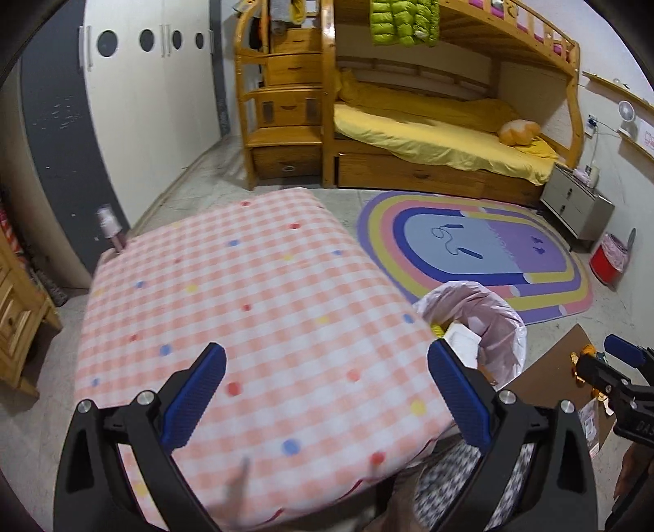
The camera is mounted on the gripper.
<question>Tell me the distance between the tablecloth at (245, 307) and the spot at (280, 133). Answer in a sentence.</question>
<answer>The vector from the tablecloth at (245, 307) to the spot at (280, 133) has a length of 1.363 m.</answer>
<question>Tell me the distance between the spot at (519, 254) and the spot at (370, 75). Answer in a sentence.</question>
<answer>The vector from the spot at (519, 254) to the spot at (370, 75) has a length of 2.134 m.</answer>
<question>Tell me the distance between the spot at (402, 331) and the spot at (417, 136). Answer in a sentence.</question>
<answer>The vector from the spot at (402, 331) to the spot at (417, 136) has a length of 1.238 m.</answer>
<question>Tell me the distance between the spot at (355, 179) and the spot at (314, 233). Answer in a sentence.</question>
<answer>The vector from the spot at (355, 179) to the spot at (314, 233) has a length of 1.061 m.</answer>
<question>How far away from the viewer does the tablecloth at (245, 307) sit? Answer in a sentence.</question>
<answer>From the lens, the tablecloth at (245, 307) is about 0.279 m away.</answer>
